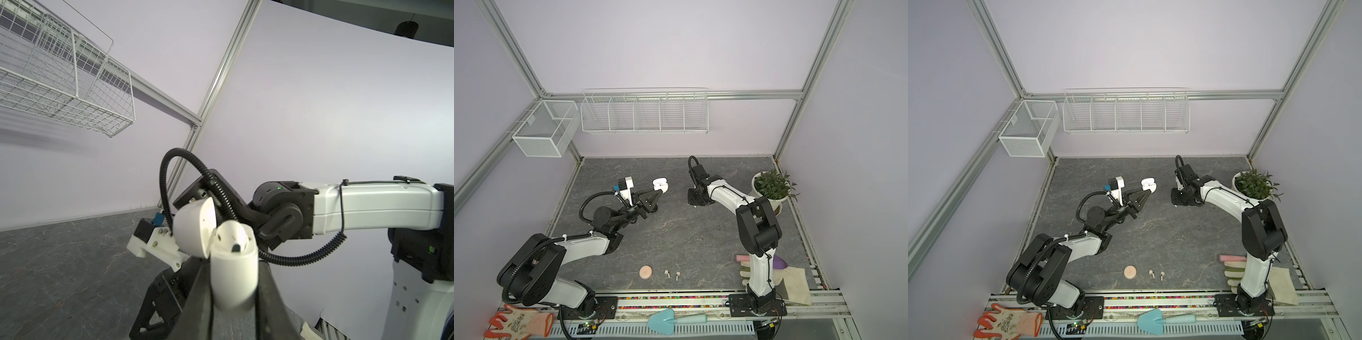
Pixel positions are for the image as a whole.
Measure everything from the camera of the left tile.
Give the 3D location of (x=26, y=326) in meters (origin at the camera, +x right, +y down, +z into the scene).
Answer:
(-0.284, 0.208, 0.277)

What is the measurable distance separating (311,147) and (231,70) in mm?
453

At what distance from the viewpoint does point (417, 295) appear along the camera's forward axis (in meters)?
0.279

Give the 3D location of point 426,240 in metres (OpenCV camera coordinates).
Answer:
(0.284, 0.094, 0.268)

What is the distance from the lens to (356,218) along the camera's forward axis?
247 millimetres

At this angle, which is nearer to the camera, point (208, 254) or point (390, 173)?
point (208, 254)

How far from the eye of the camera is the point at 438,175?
1.857 ft

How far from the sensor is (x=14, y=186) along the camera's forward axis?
15.67 inches

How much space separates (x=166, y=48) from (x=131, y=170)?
372 mm

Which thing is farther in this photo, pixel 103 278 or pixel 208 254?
pixel 103 278

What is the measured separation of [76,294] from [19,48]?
0.405 m

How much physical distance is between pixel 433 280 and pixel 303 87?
2.055ft

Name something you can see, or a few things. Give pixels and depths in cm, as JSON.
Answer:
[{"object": "white charging case", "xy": [234, 274], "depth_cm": 7.2}, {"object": "white earbud", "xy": [234, 235], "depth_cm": 7.8}]

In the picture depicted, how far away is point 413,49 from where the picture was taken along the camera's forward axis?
0.606 metres

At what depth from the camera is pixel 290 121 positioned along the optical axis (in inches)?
28.47

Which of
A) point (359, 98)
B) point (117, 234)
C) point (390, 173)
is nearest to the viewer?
point (117, 234)

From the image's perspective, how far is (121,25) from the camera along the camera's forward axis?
42.5 cm

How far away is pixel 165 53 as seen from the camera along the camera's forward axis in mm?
551
